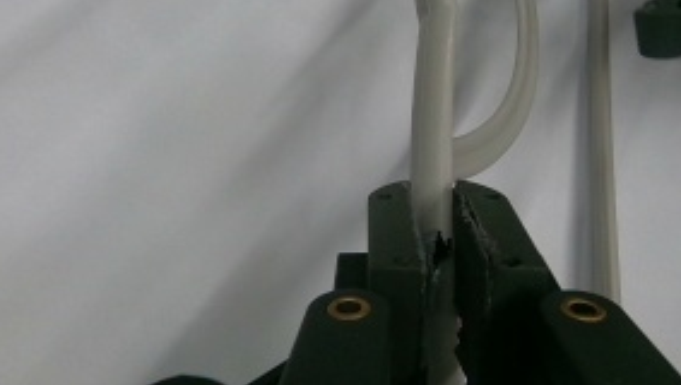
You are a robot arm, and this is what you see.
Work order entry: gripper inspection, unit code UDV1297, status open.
Input: What's the straight distance from the spot at (597, 350) over to the spot located at (431, 85), in inches? Return JSON.
Output: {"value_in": 2.4}
Input: Say the depth of the spot at (590, 174). I need it in inches. Return JSON.
Output: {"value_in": 7.6}
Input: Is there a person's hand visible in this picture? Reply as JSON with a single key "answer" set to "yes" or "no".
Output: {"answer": "no"}
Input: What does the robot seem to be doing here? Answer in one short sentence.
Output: It seems to be gripping and handling a pale, flexible tube or cable over a white cloth.
Input: Quick one: the spot at (441, 39) or the spot at (597, 350), which is farther out from the camera? Return JSON.
Output: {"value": "spot at (441, 39)"}
Input: What distance is the spot located at (431, 85) from the camera at, in inches? Return JSON.
Output: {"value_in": 4.1}
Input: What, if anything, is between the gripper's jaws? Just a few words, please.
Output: a pale, tube-like strand
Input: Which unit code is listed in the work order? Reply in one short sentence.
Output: The unit code listed is UDV1297.
